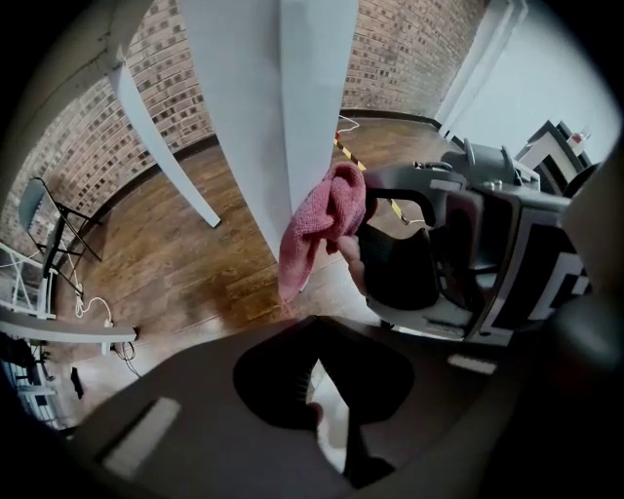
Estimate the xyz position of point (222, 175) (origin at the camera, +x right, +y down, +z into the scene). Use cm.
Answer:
(-54.6, -41.0, 75.5)

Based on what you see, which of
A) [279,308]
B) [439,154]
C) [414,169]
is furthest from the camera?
[439,154]

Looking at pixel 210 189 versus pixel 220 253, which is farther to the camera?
pixel 210 189

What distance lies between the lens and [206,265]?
55.2 centimetres

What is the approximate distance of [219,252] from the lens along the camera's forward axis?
580 millimetres

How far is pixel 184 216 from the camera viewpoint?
2.080 feet

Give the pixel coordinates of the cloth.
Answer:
(317, 229)

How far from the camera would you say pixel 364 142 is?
99.3 centimetres

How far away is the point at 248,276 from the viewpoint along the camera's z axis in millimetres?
554

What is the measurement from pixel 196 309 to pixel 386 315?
0.69 m

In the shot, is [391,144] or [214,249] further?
[391,144]

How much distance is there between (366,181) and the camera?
4.72 inches

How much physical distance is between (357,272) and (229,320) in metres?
0.58

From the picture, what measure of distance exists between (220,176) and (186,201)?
24.6 cm

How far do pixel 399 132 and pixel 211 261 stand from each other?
192.6 cm

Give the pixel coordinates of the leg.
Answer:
(307, 108)

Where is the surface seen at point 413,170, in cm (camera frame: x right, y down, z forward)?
(8.4, -6.2, 10.2)

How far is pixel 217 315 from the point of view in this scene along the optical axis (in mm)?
483

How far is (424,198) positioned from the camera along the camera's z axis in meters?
0.10
